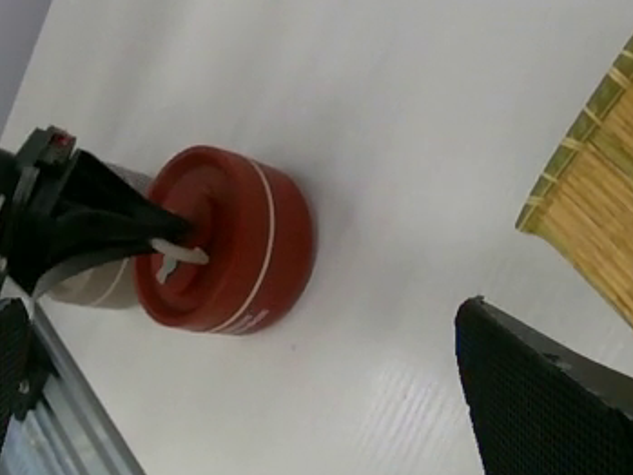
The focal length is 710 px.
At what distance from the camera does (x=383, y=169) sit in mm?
417

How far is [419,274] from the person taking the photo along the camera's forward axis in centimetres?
38.5

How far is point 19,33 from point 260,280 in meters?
0.659

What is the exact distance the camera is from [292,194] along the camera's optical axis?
44.4 cm

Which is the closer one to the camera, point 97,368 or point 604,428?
point 604,428

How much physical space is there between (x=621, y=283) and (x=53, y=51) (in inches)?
27.51

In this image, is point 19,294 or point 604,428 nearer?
point 604,428

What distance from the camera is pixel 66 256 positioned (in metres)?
0.355

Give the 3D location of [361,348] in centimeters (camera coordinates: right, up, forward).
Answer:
(2.5, -6.2, 40.4)

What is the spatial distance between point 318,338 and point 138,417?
193mm

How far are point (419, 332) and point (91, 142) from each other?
0.436 m

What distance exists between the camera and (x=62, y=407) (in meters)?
0.621

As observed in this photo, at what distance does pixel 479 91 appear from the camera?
0.380m

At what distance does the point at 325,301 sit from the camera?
0.429 meters

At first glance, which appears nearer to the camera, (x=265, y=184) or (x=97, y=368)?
(x=265, y=184)

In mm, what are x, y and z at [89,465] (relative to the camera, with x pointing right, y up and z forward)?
(-186, -187, 573)

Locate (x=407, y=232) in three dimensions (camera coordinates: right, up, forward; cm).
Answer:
(4.9, 0.3, 39.6)

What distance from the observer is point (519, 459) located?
12.1 cm

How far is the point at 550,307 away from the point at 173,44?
16.26 inches

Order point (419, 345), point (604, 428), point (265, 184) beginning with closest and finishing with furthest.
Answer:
point (604, 428), point (419, 345), point (265, 184)

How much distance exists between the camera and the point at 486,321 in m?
0.137

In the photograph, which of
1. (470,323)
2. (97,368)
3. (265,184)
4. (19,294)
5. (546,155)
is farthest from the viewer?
(97,368)

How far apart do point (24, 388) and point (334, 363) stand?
380mm
